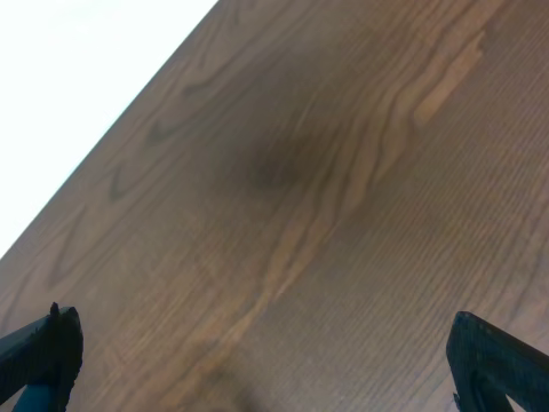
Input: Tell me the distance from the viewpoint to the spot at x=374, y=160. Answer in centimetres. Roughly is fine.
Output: 38 centimetres
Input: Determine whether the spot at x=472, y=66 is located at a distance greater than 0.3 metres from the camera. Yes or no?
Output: yes
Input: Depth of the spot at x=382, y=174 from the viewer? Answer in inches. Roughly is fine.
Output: 15 inches
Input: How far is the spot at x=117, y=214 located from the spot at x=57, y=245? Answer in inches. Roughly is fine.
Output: 4 inches
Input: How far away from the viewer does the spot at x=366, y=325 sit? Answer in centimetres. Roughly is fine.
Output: 33 centimetres
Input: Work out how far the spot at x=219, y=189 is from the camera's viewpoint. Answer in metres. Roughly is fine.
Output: 0.43 metres
